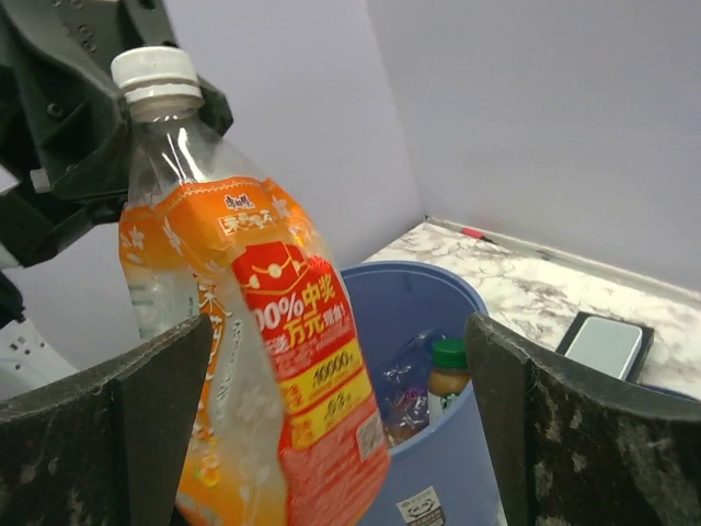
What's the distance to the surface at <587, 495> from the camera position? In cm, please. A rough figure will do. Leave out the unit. 7
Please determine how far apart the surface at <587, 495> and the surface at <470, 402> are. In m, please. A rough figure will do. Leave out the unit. 0.23
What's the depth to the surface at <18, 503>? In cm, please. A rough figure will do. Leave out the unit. 7
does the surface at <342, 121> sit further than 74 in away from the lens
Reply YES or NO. NO
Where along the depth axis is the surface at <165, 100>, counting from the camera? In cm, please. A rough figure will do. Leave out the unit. 16
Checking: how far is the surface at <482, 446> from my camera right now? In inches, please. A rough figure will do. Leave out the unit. 12
